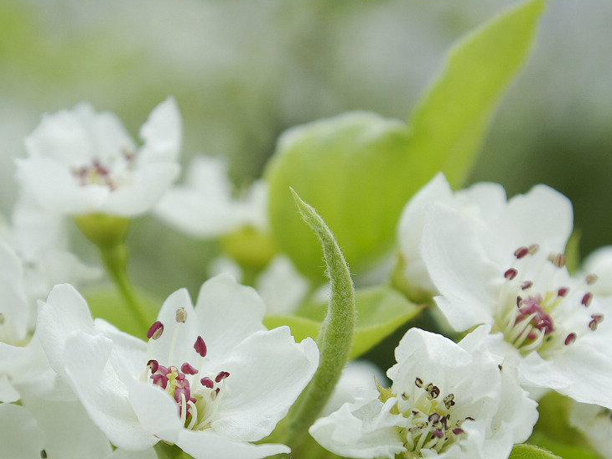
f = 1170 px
> what is distance of the white flower at pixel (183, 370) to the camera
A: 72 mm
B: 147 mm
B: 147 mm
> Camera distance of the flower center at pixel (187, 380)?
A: 146 mm
B: 248 mm
C: 86 mm
D: 422 mm
A: 146 mm
> how far is it the spot at (415, 274) to the white flower at pixel (183, 370)
A: 137 mm
B: 38 mm
C: 260 mm
D: 73 mm
B: 38 mm
> Say how far the spot at (334, 131) is from the flower center at pixel (187, 380).
A: 67 mm
B: 118 mm
A: 67 mm
> is the spot at (342, 160) more distant from the lens than the spot at (415, 274)
A: No
B: Yes
B: Yes
> What's the camera depth reading for the spot at (609, 423)?
A: 87 mm
B: 158 mm
C: 27 mm
D: 48 mm
B: 158 mm
